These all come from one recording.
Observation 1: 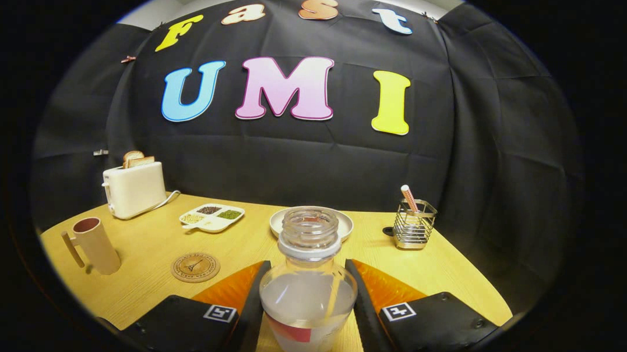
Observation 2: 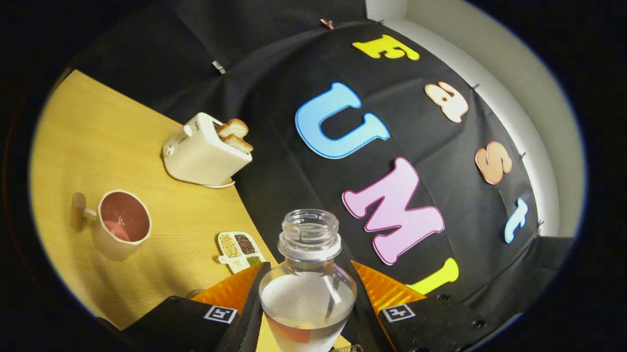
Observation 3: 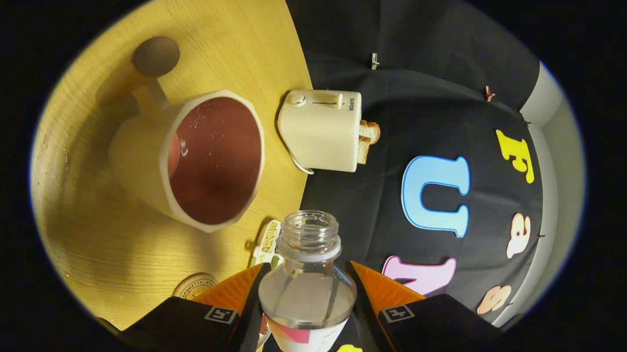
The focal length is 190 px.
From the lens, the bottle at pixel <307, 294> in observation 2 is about 84 millimetres away.
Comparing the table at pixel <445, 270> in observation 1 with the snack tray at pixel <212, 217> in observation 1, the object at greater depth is the snack tray.
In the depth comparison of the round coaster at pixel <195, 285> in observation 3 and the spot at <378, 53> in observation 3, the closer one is the round coaster at pixel <195, 285> in observation 3.
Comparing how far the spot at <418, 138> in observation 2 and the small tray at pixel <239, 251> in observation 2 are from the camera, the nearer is the small tray at pixel <239, 251> in observation 2.
